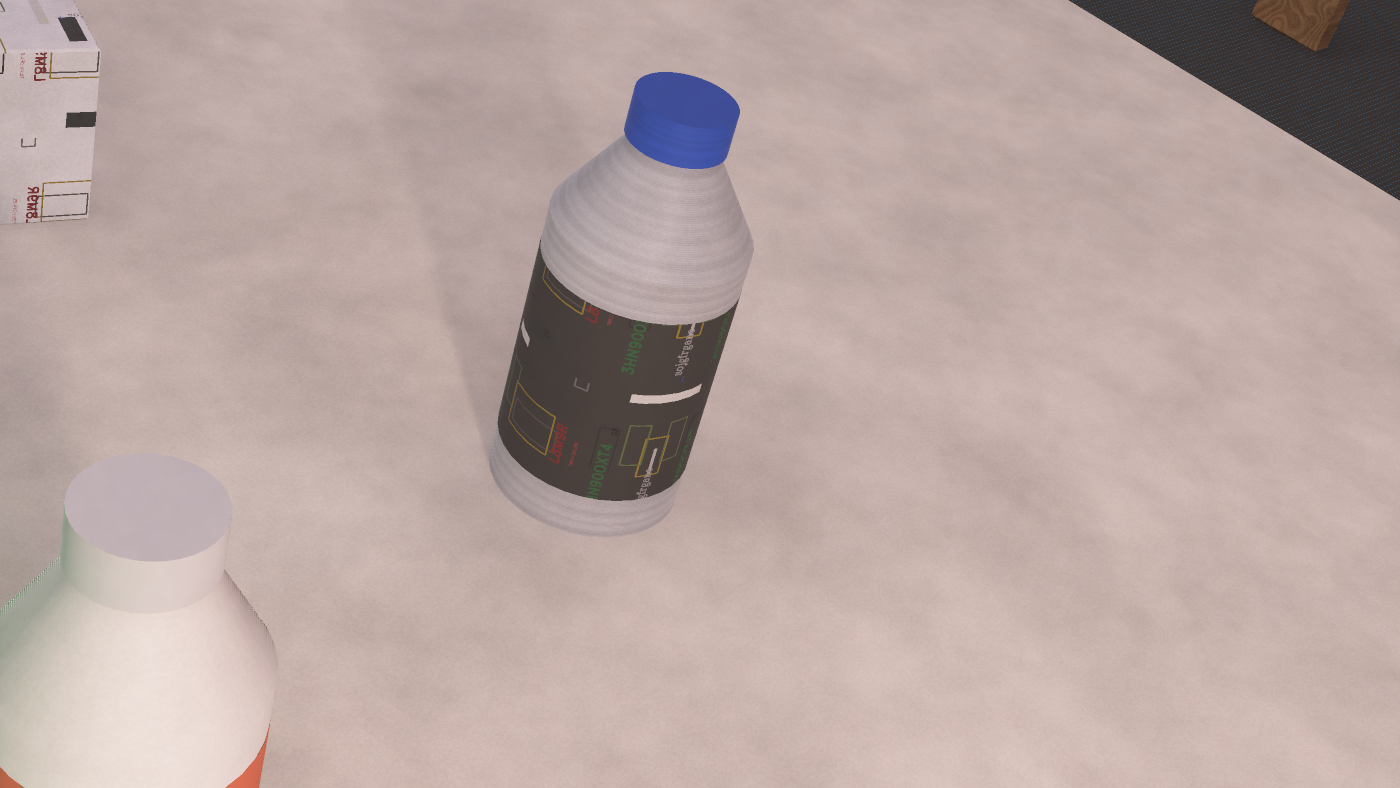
Input: For pixel (475, 29) and the bottle near (626, 318), which is farther from the camera? Return JSON.
Output: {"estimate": "pixel (475, 29)"}
Input: So how far away from us is pixel (757, 151) in this picture (m)? Return JSON.
Output: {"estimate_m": 0.814}
Input: Taking pixel (784, 283) as the reference, how far behind it is pixel (1023, 81) in depth (m)? Return JSON.
Output: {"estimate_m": 0.199}
